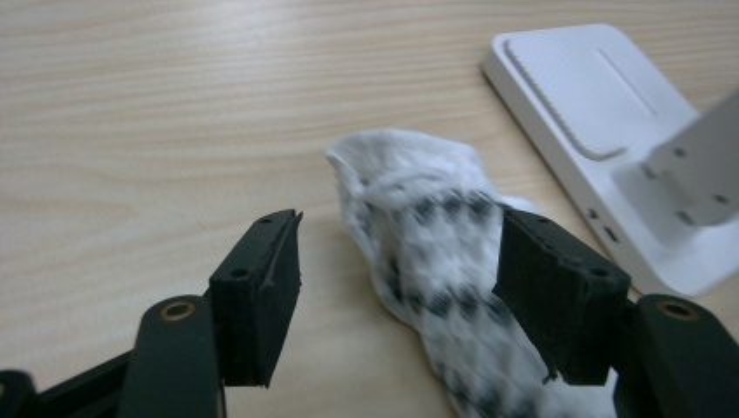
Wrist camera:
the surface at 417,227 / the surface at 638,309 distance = 2.3 inches.
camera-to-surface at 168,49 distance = 7.7 inches.
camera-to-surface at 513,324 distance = 4.3 inches.
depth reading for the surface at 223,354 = 2.8 inches.
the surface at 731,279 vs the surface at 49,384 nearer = The surface at 49,384.
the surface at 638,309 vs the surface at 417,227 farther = The surface at 417,227.
